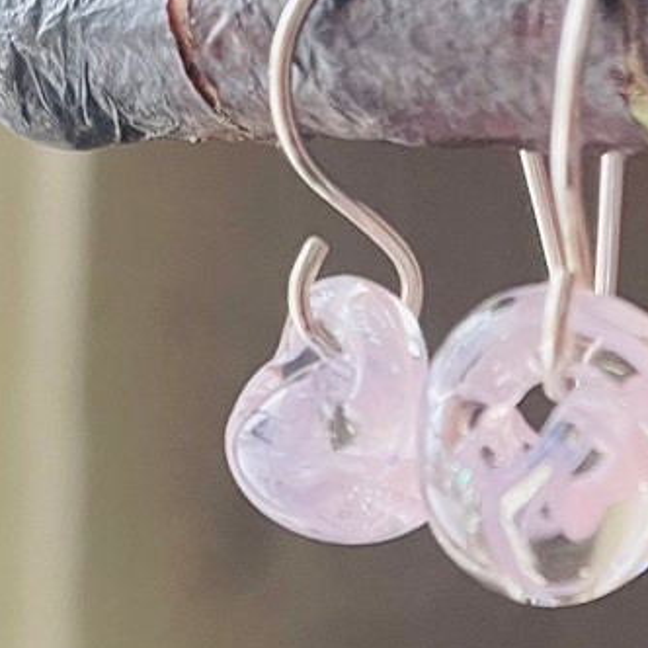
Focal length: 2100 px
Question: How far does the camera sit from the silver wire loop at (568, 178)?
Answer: Roughly 81 mm

